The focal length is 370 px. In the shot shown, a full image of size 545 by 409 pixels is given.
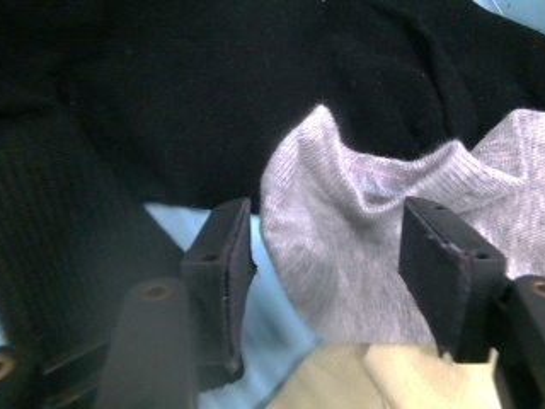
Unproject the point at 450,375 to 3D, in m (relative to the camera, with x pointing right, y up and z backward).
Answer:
(0.062, -0.060, -0.125)

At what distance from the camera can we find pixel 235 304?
3.22 inches

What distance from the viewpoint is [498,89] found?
4.86 inches

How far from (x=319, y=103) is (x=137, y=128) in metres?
0.065

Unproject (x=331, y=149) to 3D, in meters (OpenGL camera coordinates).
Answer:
(0.018, 0.017, -0.110)

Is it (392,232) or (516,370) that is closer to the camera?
(516,370)

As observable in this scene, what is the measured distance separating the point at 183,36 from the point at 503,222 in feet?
0.401

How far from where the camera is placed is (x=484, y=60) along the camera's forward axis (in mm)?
124

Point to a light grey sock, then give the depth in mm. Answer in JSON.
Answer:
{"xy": [530, 196], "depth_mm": 108}

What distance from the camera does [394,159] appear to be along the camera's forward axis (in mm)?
123

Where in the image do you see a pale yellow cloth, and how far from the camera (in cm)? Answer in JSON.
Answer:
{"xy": [360, 379], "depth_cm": 13.8}

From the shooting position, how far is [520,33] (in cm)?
12.4

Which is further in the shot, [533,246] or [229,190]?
[229,190]

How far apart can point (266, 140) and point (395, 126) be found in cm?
4.5

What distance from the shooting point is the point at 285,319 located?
0.458ft

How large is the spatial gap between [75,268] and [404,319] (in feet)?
0.329

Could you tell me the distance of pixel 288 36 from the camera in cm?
12.8

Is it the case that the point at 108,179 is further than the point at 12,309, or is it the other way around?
the point at 108,179

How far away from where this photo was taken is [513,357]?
0.060 metres
